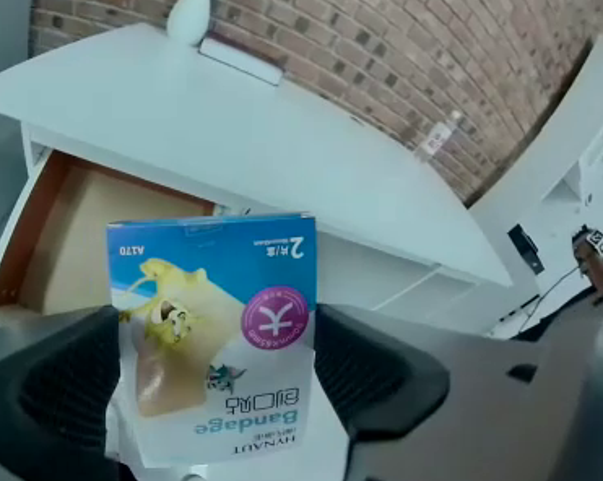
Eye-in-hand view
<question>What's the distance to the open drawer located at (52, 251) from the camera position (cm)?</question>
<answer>That's 29.4 centimeters.</answer>
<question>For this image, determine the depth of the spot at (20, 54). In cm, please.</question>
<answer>Estimated at 27.3 centimeters.</answer>
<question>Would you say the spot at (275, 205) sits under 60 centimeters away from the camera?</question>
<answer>Yes</answer>
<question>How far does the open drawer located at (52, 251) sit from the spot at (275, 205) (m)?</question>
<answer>Looks like 0.406 meters.</answer>
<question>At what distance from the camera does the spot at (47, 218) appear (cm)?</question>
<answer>Its depth is about 28.9 centimeters.</answer>
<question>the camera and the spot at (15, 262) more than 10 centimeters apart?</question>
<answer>Yes</answer>
